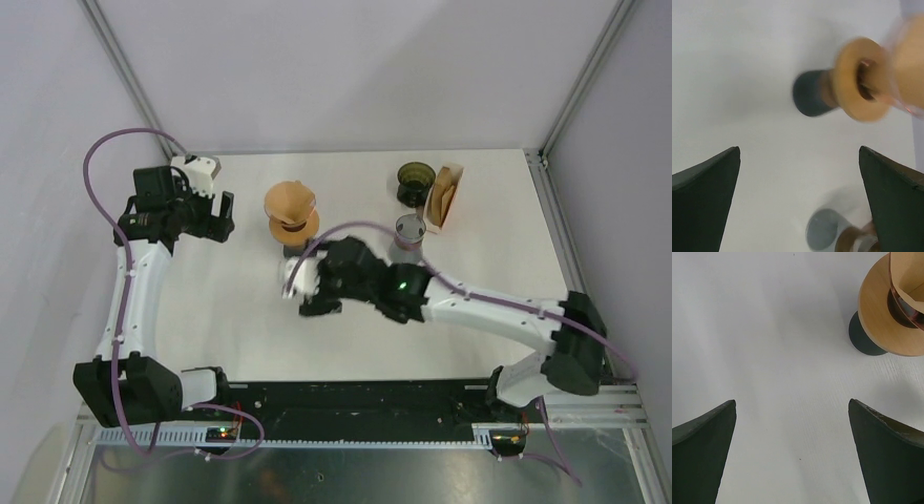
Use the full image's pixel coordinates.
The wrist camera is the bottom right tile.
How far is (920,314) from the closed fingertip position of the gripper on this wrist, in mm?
123

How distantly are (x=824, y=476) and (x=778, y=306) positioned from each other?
319mm

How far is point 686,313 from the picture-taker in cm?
37.8

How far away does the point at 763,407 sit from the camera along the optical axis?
1.225 ft

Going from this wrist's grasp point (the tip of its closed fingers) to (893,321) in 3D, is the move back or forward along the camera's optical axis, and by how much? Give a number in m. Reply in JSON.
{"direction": "forward", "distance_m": 0.078}

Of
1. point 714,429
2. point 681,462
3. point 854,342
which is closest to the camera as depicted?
point 681,462

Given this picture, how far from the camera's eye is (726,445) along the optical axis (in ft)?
0.412

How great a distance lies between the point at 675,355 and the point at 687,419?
0.398 feet

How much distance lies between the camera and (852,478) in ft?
1.209

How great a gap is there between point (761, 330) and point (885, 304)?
0.220 m

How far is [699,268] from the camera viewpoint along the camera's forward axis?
37.7 centimetres

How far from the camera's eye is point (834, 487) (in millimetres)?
370

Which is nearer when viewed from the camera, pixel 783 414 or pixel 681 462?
pixel 681 462

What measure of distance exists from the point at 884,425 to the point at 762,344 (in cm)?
30.8

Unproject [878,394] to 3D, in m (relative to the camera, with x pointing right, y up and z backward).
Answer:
(0.144, -0.029, -0.366)

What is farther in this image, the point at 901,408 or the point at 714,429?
the point at 901,408

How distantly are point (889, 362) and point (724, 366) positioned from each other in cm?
29.7

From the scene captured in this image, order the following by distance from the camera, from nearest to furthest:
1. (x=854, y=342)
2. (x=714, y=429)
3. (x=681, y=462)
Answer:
1. (x=681, y=462)
2. (x=714, y=429)
3. (x=854, y=342)

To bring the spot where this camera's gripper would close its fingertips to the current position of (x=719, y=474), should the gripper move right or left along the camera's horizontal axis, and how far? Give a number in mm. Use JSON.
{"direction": "left", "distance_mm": 40}

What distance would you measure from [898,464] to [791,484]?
33.8 centimetres

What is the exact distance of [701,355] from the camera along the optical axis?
0.377m

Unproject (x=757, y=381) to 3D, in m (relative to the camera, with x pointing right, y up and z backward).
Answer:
(-0.074, -0.007, -0.373)

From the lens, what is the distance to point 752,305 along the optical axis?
1.225 feet

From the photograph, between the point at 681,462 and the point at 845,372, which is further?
the point at 845,372

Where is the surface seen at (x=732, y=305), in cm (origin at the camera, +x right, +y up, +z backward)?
(-12.1, 13.4, -37.5)

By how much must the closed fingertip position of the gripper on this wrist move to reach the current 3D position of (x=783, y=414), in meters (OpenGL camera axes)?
(-0.021, -0.047, -0.223)

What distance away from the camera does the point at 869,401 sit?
36.6 cm
